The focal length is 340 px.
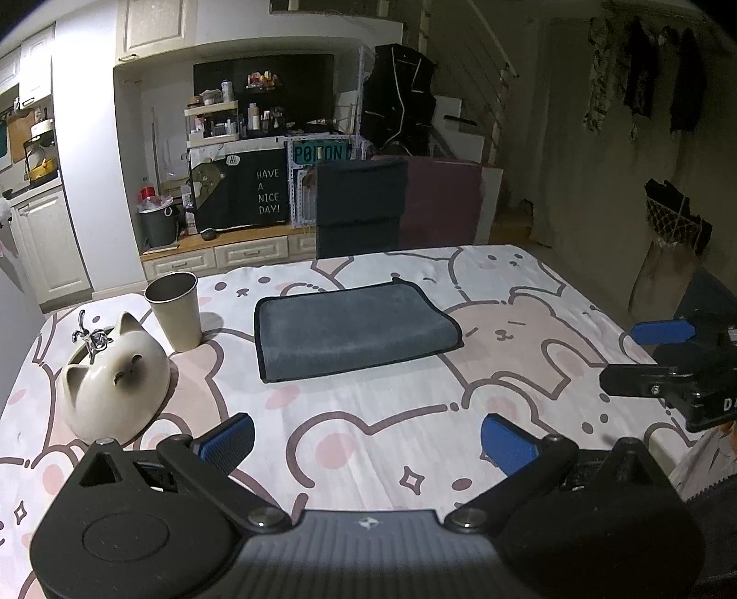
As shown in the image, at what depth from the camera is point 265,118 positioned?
1.687 meters

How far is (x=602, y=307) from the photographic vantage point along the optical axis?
208.5 centimetres

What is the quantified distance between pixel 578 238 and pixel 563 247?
0.627 feet

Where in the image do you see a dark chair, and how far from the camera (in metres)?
[359, 208], 1.281 metres

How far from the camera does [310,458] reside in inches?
14.27

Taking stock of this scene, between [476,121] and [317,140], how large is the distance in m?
1.133

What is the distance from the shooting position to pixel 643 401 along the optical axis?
43.5 centimetres

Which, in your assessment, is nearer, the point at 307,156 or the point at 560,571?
the point at 560,571

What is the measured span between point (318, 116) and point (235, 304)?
6.813 ft

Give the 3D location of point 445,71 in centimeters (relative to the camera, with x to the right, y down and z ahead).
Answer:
(50.0, -171.3, 169.8)

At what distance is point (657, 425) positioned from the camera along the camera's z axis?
395mm

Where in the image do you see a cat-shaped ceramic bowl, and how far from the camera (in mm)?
(113, 383), 313 mm

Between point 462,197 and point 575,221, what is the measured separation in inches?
46.84

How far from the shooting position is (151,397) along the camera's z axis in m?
0.372

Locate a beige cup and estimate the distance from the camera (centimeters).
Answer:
(178, 309), 42.6 centimeters

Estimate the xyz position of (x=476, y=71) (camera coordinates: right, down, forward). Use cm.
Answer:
(73.8, -180.2, 173.5)

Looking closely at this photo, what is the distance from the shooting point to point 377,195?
127.4 cm

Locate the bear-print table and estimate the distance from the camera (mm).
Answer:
[415,415], 420 mm

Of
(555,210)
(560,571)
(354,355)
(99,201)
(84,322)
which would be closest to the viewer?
(560,571)

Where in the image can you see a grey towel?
[350, 330]

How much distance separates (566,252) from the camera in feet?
8.584

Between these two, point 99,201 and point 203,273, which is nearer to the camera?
point 99,201
